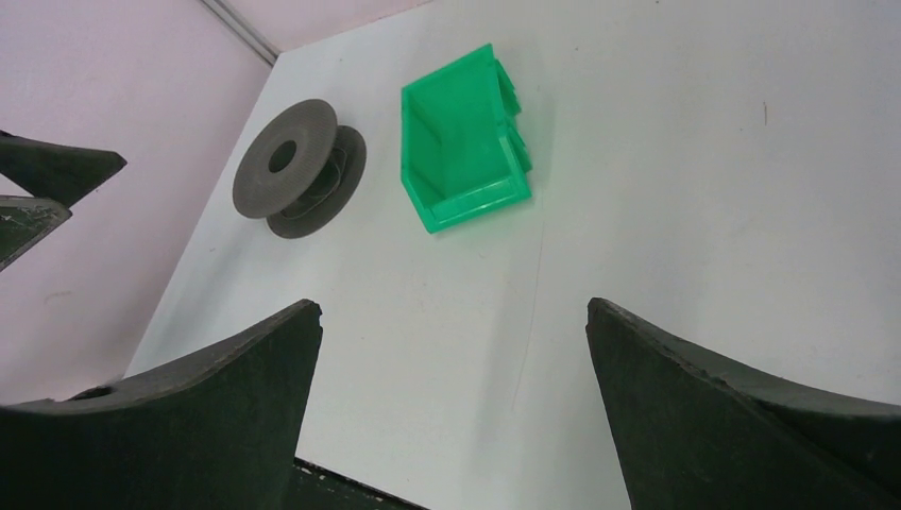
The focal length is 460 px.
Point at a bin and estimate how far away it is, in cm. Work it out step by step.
Pixel: (466, 202)
Opposite edges: (401, 160), (515, 118)
Apparent size = sqrt((515 - 401)**2 + (160 - 118)**2) = 121 px
Physical size ~ 12.6 cm
Depth = focal length * physical size / apparent size = 460 * 12.6 / 121 = 47.9 cm
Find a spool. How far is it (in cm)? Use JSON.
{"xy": [286, 159], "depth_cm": 66.5}
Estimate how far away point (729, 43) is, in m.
0.443
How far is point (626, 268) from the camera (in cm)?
40.0
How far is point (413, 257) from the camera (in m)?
0.526
